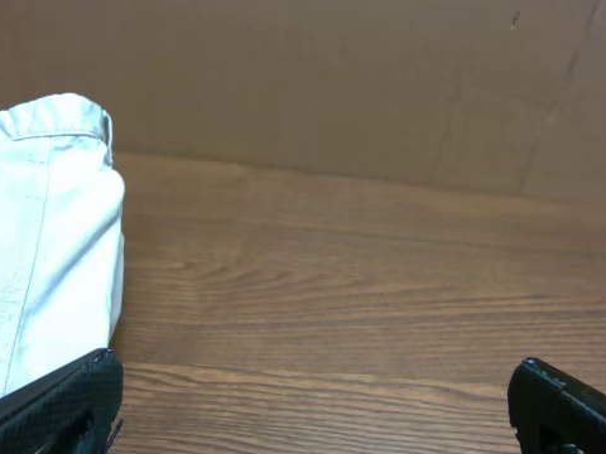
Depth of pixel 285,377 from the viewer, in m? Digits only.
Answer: 0.295
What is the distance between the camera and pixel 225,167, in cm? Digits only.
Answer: 60.2
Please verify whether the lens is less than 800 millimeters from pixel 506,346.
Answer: yes
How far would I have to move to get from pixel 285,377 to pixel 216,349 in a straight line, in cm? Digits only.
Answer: 5.7
